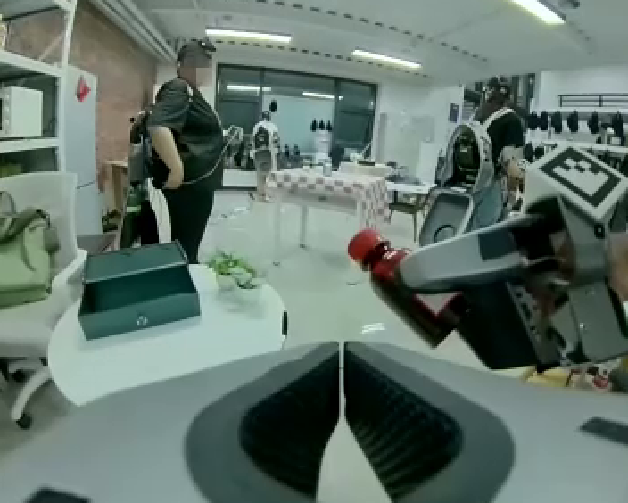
Q1. What distance is the spot at (466,47) from the camera at (m)?
A1. ~3.06 m

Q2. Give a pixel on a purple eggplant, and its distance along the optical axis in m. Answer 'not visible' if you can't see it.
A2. not visible

Q3. The spot at (123,2) is how far from the camera (m)?
A3. ~1.81 m

Q4. Find a bottle. Give the pixel, then the depth in m. Answer 'not visible' if you can't see it.
A4. (391,279), 0.18 m

